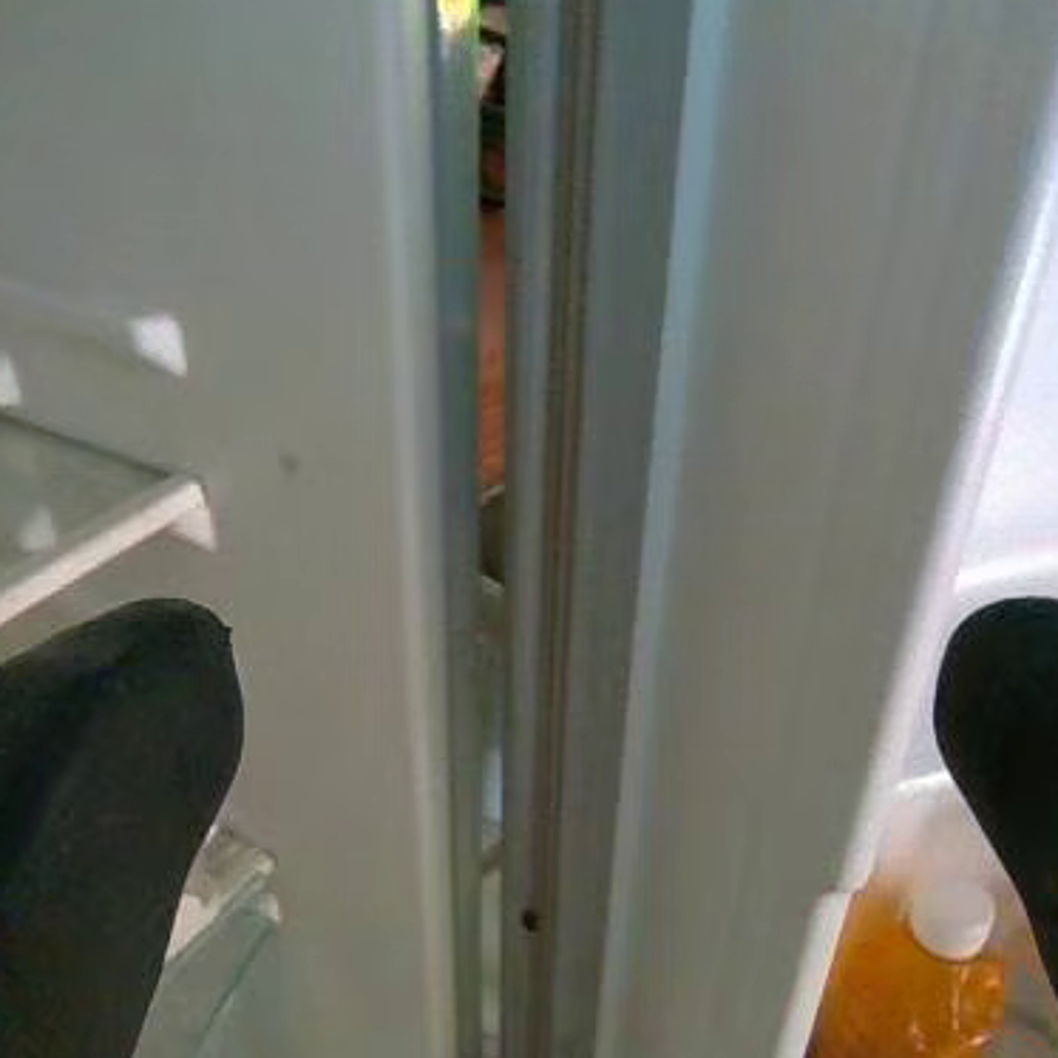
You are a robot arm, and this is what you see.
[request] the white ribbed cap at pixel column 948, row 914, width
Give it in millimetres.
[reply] 30 mm or so.
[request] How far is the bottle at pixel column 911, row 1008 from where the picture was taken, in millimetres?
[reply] It's about 443 mm away.
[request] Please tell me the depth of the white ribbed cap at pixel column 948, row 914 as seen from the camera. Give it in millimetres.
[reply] I'd estimate 428 mm.
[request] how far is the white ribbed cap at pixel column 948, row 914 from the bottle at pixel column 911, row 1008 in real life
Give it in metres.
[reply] It's about 0.044 m.
